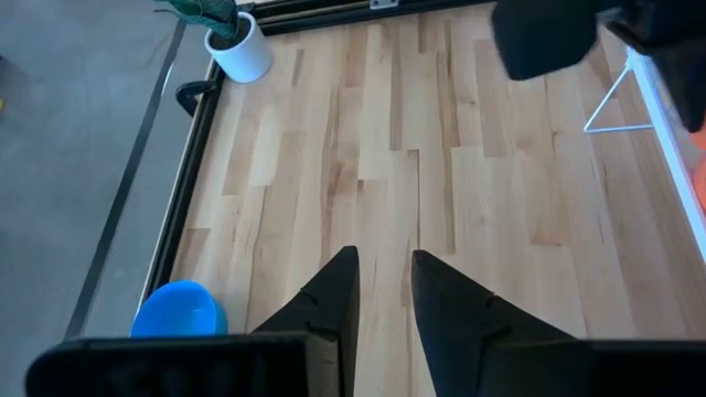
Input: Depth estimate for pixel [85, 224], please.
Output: Around 70.6 inches.
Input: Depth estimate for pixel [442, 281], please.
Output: Around 3.2 inches.
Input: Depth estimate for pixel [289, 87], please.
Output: Around 24.4 inches.
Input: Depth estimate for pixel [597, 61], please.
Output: Around 19.8 inches.
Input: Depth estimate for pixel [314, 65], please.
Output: Around 24.7 inches.
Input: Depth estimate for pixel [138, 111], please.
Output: Around 80.4 inches.
